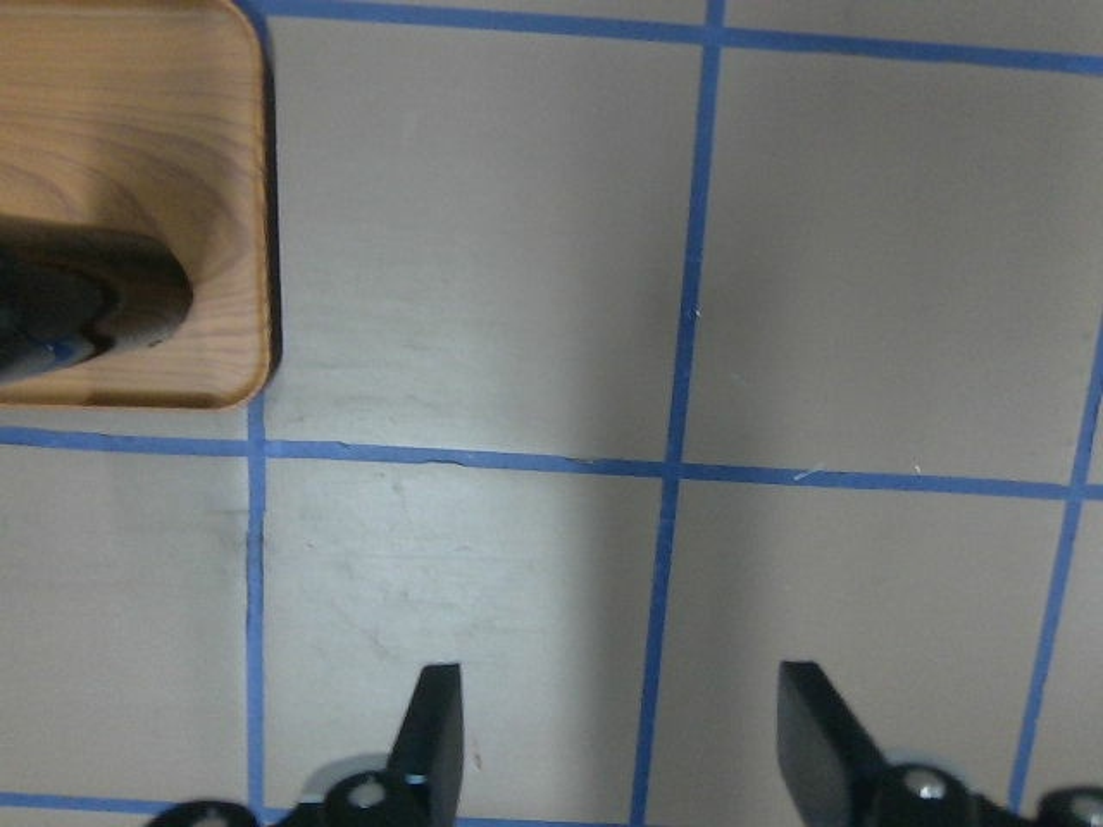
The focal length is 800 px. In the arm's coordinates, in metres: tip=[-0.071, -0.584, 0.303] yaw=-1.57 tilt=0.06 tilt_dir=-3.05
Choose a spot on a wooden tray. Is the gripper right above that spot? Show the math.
Wooden tray: at (135, 121)
Where the gripper would land: (574, 427)
Gap right in the picture ~ -0.234 m
Gap up in the picture ~ 0.171 m
Picture right, in the arm's axes = (cos(yaw), sin(yaw)) = (cos(-1.57), sin(-1.57)) = (0.001, -1.000)
Picture up, in the arm's axes = (-sin(yaw), cos(yaw)) = (1.000, 0.001)
Move = gap right * picture right + gap up * picture up = -0.234 * (0.001, -1.000) + 0.171 * (1.000, 0.001) = (0.171, 0.234) m
New position = tip + move = (-0.071, -0.584) + (0.171, 0.234) = (0.100, -0.350) m
Length of the move = sqrt(0.171**2 + 0.234**2) = 0.290 m
Lined up (within 0.02 m)? 0.290 >= 0.02, so no
